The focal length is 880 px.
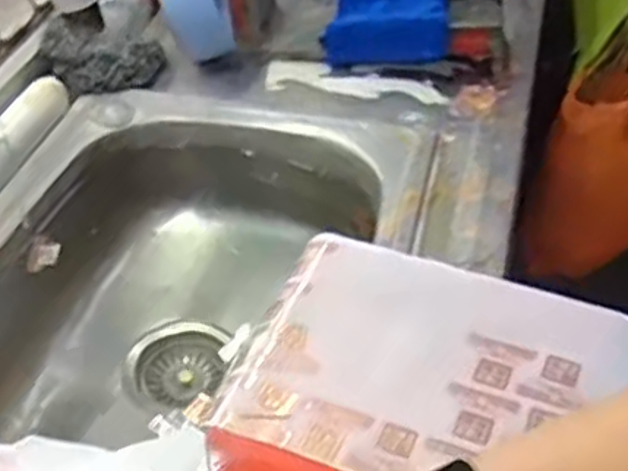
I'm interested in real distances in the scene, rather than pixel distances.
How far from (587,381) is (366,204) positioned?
30.3 centimetres

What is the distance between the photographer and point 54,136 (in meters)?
0.826

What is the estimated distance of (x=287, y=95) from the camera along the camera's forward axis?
0.877 meters

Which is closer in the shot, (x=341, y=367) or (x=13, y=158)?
(x=341, y=367)

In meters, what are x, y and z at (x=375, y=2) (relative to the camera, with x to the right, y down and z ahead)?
(0.064, -0.246, 0.963)

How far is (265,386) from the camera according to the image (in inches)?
22.37

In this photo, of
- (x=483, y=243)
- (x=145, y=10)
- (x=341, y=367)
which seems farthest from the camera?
(x=145, y=10)

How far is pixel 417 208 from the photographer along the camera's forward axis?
2.356 ft

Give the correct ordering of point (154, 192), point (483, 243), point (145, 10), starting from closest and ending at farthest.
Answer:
1. point (483, 243)
2. point (154, 192)
3. point (145, 10)

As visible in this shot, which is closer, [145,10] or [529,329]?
[529,329]

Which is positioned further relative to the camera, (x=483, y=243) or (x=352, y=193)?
(x=352, y=193)

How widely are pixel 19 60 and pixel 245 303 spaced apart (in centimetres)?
31.5

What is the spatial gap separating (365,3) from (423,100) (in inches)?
5.68

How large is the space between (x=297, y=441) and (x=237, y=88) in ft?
1.585

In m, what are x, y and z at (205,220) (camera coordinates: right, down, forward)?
(-0.101, -0.014, 0.816)

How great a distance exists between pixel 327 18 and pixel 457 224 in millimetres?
350

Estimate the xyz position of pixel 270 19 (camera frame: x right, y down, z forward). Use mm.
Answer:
(-49, -234, 977)

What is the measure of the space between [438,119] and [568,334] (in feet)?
1.006

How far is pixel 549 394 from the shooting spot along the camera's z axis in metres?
0.573

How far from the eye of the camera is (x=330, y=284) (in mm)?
632

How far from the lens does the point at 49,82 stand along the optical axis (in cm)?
80.9

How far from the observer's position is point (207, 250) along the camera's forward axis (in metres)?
0.805

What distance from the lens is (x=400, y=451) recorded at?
535mm
